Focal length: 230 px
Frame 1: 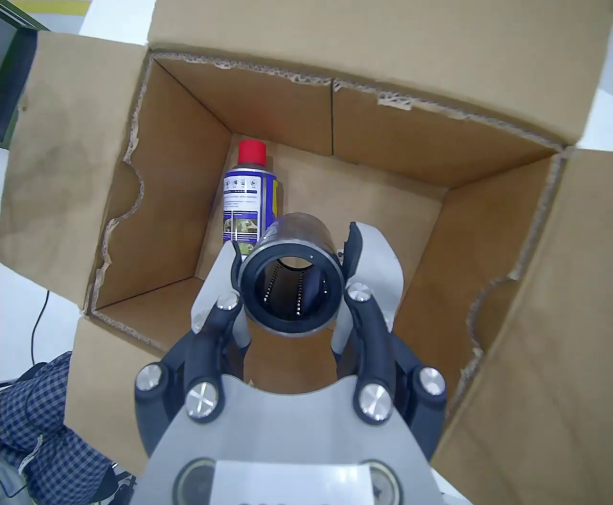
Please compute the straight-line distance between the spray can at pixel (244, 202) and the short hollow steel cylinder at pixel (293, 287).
The actual distance between the spray can at pixel (244, 202) and the short hollow steel cylinder at pixel (293, 287) is close to 14.0 centimeters.
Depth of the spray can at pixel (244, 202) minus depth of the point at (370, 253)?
Subtracting the depth of the point at (370, 253) from that of the spray can at pixel (244, 202) gives 14.4 centimeters.
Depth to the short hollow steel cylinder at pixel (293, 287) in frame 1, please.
The distance between the lens and the short hollow steel cylinder at pixel (293, 287) in frame 1 is 12.9 centimeters.
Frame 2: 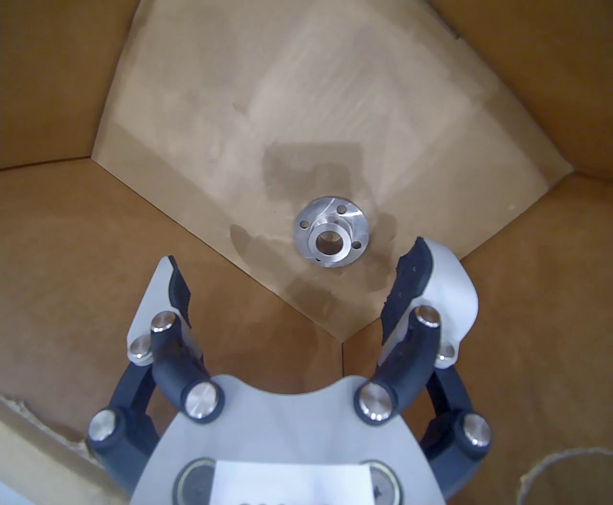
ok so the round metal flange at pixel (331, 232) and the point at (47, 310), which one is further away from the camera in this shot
Looking at the round metal flange at pixel (331, 232) and the point at (47, 310), the one further back is the round metal flange at pixel (331, 232).
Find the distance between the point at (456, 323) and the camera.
The camera depth at the point at (456, 323) is 7.8 centimeters.
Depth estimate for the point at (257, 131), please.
The picture puts the point at (257, 131) at a depth of 15.7 centimeters.
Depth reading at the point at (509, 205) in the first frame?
Looking through the camera, the point at (509, 205) in the first frame is about 15.7 centimeters away.
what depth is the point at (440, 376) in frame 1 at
Measured from the camera, the point at (440, 376) in frame 1 is 6.8 centimeters away.
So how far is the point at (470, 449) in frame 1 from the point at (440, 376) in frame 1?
The straight-line distance between the point at (470, 449) in frame 1 and the point at (440, 376) in frame 1 is 13.5 centimeters.
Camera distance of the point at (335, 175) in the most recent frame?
The camera depth at the point at (335, 175) in the most recent frame is 16.0 centimeters.
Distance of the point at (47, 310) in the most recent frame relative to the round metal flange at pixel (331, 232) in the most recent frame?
From the round metal flange at pixel (331, 232) in the most recent frame to the point at (47, 310) in the most recent frame it is 17.0 centimeters.
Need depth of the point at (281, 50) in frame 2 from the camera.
The camera is separated from the point at (281, 50) in frame 2 by 13.4 centimeters.
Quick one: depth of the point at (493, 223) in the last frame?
The distance between the camera and the point at (493, 223) in the last frame comes out to 15.5 centimeters.
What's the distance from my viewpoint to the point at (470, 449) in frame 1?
From the lens, the point at (470, 449) in frame 1 is about 13.4 centimeters away.
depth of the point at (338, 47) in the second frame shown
The camera is separated from the point at (338, 47) in the second frame shown by 12.8 centimeters.
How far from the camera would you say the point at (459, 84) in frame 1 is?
From where the picture was taken, the point at (459, 84) in frame 1 is about 12.5 centimeters away.
